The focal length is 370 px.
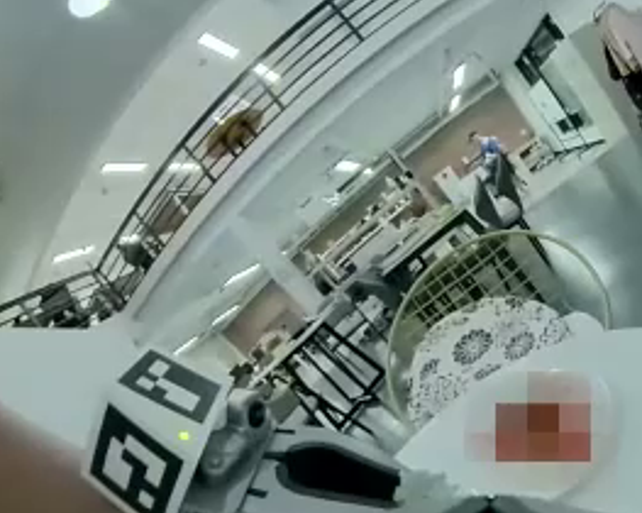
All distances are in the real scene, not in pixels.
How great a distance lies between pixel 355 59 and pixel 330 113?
67.7 centimetres

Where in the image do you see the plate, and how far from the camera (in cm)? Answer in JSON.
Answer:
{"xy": [591, 443], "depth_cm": 19.3}

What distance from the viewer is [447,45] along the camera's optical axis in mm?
4343

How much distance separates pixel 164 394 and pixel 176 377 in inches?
0.66

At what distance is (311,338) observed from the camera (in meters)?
2.943

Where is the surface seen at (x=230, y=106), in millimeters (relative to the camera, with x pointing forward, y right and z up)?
(5138, -1246, 1926)

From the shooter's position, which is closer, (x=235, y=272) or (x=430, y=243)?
(x=430, y=243)

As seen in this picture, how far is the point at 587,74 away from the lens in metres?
3.559

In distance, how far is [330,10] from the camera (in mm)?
4469

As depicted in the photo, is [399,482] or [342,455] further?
[342,455]

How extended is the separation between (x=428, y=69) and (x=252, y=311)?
157.10 inches

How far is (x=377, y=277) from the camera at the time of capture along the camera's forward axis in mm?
2295

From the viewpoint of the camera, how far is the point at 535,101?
5.108 metres

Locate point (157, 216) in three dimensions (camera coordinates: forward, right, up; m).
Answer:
(5.675, -2.331, 0.590)

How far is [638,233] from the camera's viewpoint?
1718 mm

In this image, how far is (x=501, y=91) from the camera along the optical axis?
5269 millimetres

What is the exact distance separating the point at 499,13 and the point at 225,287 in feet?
16.453

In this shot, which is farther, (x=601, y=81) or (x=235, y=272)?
(x=235, y=272)
